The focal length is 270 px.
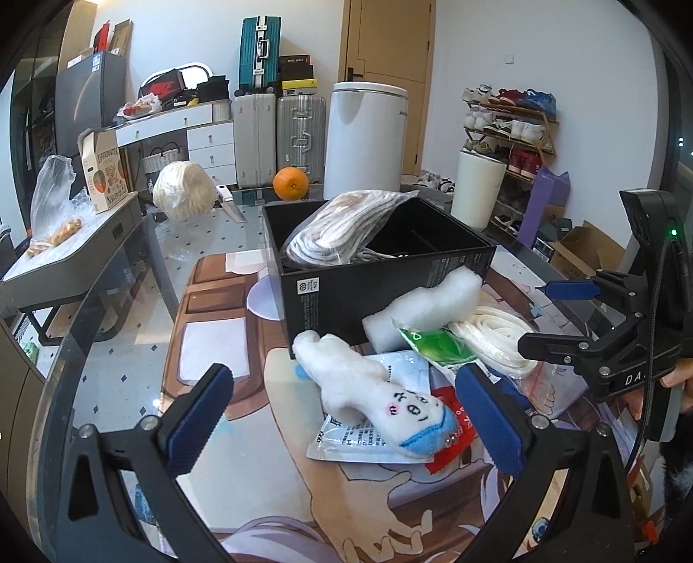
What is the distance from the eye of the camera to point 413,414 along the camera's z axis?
103 mm

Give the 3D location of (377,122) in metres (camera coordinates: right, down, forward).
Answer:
(0.051, -0.262, 0.360)

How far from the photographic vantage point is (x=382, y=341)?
177 millimetres

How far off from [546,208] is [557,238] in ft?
0.606

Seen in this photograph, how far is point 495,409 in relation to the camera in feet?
0.235

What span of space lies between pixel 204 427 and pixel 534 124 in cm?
182.4

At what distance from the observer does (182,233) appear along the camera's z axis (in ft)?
1.141

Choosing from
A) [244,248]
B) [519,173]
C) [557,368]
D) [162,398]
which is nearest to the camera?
[162,398]

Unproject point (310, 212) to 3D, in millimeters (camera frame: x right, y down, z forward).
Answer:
(-33, -72, 245)

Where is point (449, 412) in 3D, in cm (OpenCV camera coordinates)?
(4.9, 5.8, 10.9)

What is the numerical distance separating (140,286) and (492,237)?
0.530 meters

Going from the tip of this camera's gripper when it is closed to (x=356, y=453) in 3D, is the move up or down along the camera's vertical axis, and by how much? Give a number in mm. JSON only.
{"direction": "down", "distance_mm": 49}

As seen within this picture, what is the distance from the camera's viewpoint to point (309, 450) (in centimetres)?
13.1

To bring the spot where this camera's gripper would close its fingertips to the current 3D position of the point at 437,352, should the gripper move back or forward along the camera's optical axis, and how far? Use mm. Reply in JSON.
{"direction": "forward", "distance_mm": 25}

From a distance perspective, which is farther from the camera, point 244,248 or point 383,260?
point 244,248

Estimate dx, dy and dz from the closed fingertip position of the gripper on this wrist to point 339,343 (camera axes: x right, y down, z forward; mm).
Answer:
(-3, -5, 9)

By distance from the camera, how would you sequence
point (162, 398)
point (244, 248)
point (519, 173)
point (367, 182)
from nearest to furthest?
point (162, 398)
point (244, 248)
point (367, 182)
point (519, 173)

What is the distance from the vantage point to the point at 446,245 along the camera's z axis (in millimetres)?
255

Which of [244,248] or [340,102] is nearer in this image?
[244,248]

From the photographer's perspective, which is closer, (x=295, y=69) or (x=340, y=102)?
(x=340, y=102)

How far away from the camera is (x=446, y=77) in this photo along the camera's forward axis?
1752 mm

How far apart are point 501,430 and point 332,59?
2561 millimetres

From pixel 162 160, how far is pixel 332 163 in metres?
1.790

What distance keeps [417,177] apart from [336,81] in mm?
1255

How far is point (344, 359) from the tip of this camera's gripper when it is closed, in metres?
0.001

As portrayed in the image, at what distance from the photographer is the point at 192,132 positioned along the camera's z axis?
4.561 ft

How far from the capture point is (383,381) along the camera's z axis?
120 millimetres
